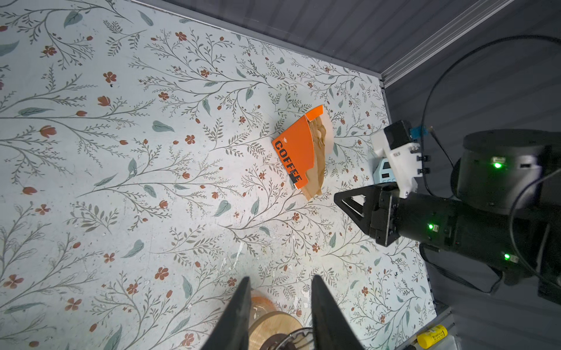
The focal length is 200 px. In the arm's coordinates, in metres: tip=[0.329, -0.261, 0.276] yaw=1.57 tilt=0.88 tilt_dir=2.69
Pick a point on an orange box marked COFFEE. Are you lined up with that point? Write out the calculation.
Orange box marked COFFEE: at (296, 151)
Spot straight below the gripper: (202, 255)
Offset right in the image ≈ 0.140 m
Offset up in the image ≈ 0.171 m
Image right, in the arm's axes = (cos(yaw), sin(yaw)) = (cos(1.57), sin(1.57)) = (0.001, 1.000)
Image up, in the arm's axes = (-sin(yaw), cos(yaw)) = (-1.000, 0.001)
Move = offset right * image right + offset up * image up = 0.140 * (0.001, 1.000) + 0.171 * (-1.000, 0.001) = (-0.171, 0.140) m
Goal = tip + move = (0.329, -0.261) + (-0.171, 0.140) = (0.158, -0.121) m
Length of the move = sqrt((-0.171)^2 + 0.140^2) = 0.221 m
Lined up (within 0.02 m)? 0.221 >= 0.02, so no
